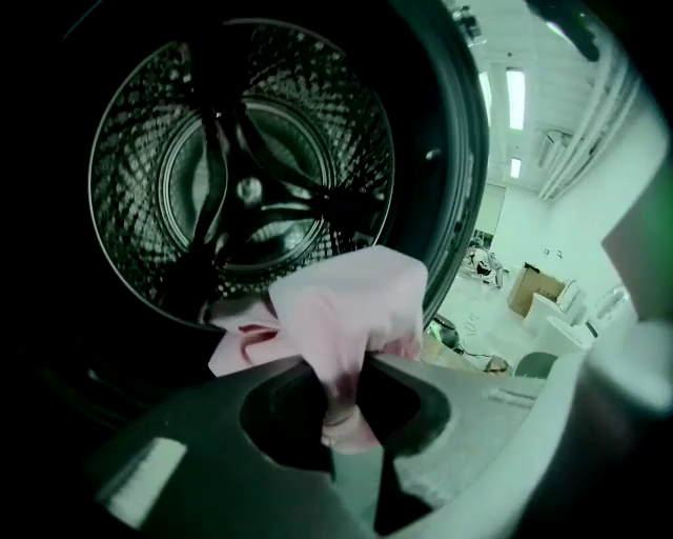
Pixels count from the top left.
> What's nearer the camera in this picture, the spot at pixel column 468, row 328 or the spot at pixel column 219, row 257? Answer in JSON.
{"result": "spot at pixel column 219, row 257"}
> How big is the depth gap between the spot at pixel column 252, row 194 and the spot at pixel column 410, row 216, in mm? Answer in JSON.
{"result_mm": 230}
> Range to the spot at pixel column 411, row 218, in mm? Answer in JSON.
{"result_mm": 179}
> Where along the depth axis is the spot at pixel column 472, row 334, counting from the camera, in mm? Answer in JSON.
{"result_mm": 1030}
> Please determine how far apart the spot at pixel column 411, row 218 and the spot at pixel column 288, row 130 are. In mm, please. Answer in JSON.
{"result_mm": 450}
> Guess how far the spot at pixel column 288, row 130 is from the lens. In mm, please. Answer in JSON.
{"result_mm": 357}
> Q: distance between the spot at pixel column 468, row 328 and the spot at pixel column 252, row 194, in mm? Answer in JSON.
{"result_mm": 1691}
